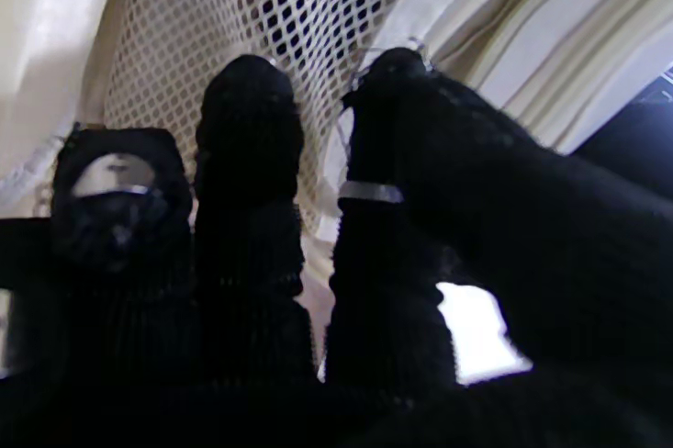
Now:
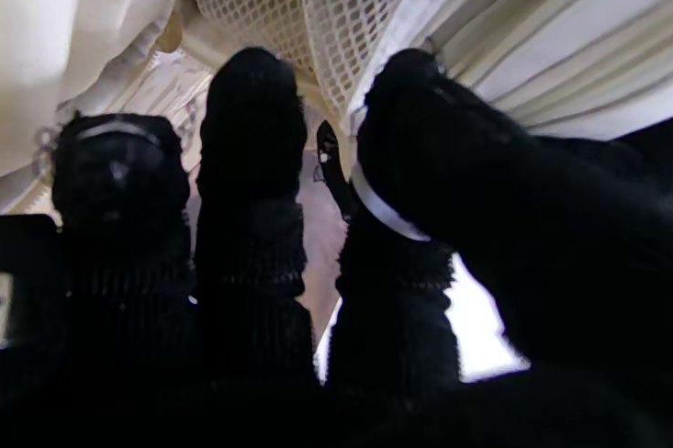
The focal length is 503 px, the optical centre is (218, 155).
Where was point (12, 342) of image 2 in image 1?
on the gripper
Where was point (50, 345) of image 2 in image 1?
on the gripper
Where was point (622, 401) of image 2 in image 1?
on the gripper
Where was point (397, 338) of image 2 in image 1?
on the gripper
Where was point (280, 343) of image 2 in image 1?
on the gripper
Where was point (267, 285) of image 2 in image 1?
on the gripper
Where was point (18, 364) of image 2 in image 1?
on the gripper
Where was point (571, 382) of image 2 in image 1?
on the gripper
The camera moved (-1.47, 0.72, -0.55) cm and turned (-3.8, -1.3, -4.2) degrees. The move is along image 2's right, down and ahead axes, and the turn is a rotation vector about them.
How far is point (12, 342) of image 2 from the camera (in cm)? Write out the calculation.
In image 1: it moves with the camera, so can't triangulate
Depth by eye ~ 6.3 cm
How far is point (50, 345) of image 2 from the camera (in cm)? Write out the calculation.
In image 1: it moves with the camera, so can't triangulate
Depth by eye ~ 6.6 cm
